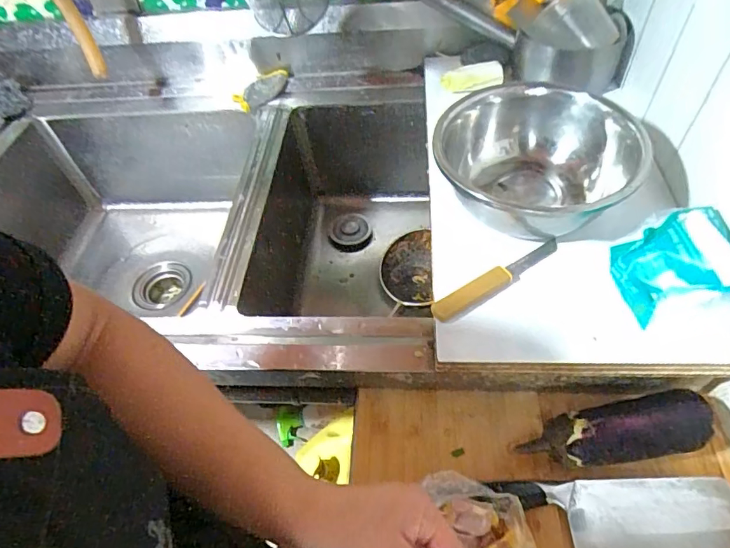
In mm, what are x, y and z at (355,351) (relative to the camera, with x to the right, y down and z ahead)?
(-11, 86, 518)

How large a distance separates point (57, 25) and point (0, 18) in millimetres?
121

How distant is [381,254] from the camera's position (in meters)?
0.91

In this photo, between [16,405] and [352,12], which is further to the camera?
[352,12]

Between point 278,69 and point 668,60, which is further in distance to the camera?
point 278,69

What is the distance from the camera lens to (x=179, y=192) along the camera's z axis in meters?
1.01

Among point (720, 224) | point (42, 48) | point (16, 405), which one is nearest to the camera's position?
point (16, 405)

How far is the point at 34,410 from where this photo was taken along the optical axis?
18.5 cm

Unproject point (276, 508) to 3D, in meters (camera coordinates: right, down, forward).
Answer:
(-0.055, 0.146, 0.290)

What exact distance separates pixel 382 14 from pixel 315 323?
57.5 cm

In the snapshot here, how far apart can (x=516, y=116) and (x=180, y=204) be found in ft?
2.42

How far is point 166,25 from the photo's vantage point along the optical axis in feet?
2.79

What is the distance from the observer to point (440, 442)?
1.658ft

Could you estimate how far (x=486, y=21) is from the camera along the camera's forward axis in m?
0.75

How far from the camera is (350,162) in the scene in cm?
97.6

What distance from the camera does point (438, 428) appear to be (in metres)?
0.52

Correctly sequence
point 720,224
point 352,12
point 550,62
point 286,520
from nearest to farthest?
1. point 286,520
2. point 720,224
3. point 550,62
4. point 352,12

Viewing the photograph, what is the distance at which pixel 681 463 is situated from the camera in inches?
18.39

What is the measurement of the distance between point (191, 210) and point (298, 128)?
331 mm

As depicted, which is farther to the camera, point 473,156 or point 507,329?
point 473,156

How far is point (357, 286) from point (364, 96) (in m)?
0.35

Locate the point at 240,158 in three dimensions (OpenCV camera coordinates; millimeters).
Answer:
(-249, -232, 942)

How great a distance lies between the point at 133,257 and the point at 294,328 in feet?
2.03
